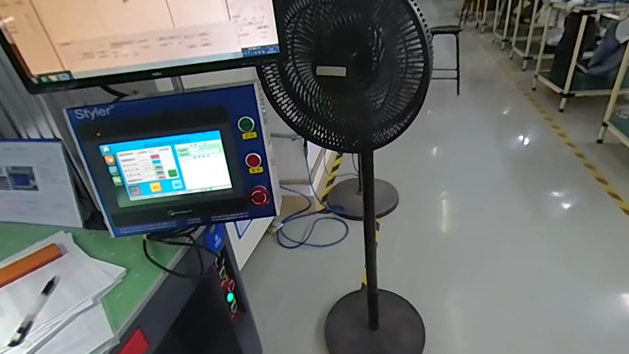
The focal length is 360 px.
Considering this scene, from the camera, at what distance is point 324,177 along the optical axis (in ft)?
7.360

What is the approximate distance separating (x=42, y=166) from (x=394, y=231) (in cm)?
144.4

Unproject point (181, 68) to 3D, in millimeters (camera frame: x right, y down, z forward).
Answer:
(-221, -181, 591)

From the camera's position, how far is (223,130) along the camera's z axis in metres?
0.642

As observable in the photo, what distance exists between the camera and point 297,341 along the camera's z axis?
1.360m

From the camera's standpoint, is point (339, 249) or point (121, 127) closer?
point (121, 127)

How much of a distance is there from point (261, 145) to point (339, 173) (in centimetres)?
179.8

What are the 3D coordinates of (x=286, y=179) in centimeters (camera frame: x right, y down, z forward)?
(-14.6, 1.4, 182.3)

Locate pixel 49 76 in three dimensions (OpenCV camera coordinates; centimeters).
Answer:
(-43.4, -16.5, 58.3)

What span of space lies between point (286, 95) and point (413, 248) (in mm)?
1112

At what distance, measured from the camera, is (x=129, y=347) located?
2.052 feet

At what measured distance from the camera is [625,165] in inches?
82.47

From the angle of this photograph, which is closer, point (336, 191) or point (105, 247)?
point (105, 247)

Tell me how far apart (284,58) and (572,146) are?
2.323 metres

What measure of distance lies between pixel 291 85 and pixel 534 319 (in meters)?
1.178

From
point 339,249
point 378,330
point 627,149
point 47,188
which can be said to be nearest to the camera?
point 47,188

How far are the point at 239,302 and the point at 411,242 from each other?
3.074 ft

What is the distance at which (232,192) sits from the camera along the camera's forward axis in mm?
714

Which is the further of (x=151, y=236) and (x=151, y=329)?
(x=151, y=236)

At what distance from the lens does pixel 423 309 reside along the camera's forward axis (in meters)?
1.345

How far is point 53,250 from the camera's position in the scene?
79.1 cm

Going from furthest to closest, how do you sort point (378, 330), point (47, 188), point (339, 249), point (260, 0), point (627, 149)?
point (627, 149)
point (339, 249)
point (378, 330)
point (47, 188)
point (260, 0)

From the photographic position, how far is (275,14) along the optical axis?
1.912 ft
